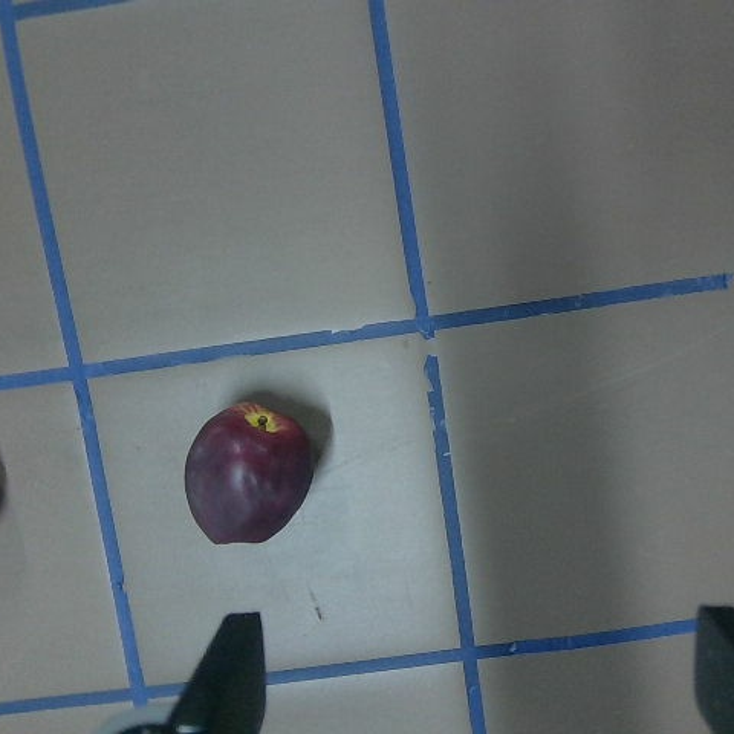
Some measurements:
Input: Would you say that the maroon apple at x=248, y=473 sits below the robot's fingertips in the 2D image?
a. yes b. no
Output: b.
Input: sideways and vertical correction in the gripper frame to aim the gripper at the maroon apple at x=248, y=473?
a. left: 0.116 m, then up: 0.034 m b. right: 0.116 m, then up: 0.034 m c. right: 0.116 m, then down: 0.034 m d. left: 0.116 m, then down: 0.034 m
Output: d.
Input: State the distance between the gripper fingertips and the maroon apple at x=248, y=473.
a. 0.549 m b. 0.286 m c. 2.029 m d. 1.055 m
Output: b.
